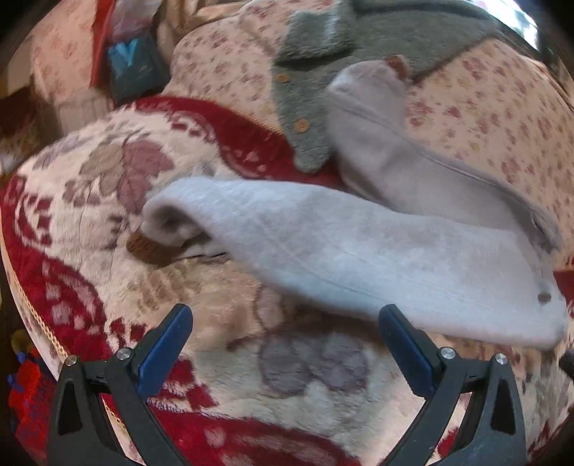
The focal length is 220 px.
For my depth test, please say which of point [415, 332] and point [446, 127] is the farther object.
Answer:
Point [446, 127] is the farther one.
how far away is point [258, 290] from the camera in this shot
Give it in cm.
Answer:
I'd say 20.2 centimetres.
How far from point [342, 329] is point [446, 127]? Give it in cm.
Answer:
Around 41.8 centimetres.
Find the real distance, not the image one, between point [362, 127] and point [415, 332]. Give it in cm.
Answer:
They're about 26.2 centimetres apart.
Work out how far point [362, 127] is from the camera's viewpoint. Give it in cm.
Answer:
Around 25.3 centimetres.
